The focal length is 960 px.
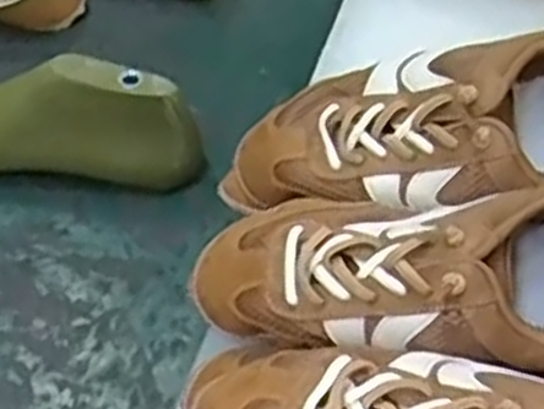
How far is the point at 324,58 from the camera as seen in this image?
70.4 cm

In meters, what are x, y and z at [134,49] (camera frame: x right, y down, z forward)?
(-0.110, -0.124, 0.777)

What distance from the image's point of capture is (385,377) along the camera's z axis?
403 mm

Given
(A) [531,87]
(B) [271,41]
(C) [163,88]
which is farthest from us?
(B) [271,41]

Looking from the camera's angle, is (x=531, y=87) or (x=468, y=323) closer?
(x=468, y=323)

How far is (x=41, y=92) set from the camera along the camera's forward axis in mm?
646

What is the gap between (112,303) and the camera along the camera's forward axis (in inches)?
24.61

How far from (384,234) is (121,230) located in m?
0.252

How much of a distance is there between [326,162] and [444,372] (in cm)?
15.2

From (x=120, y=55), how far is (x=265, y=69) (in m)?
0.118

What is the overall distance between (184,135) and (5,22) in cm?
23.8

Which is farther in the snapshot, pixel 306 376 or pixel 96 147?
pixel 96 147

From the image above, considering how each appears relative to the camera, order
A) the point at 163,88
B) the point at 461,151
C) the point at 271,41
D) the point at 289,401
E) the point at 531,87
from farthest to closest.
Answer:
the point at 271,41 > the point at 163,88 > the point at 531,87 > the point at 461,151 > the point at 289,401

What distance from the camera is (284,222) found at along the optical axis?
47.7 cm

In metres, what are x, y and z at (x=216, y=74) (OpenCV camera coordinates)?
(-0.044, -0.104, 0.765)

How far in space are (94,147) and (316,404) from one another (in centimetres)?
31.9

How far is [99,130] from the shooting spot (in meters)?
0.650

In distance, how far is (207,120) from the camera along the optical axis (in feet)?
2.382

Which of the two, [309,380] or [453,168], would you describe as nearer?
[309,380]

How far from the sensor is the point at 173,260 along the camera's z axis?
25.33 inches

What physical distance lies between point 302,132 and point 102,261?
187 mm

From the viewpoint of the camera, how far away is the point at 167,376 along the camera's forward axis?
57.8cm

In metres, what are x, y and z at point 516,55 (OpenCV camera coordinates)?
(0.130, -0.079, 0.500)
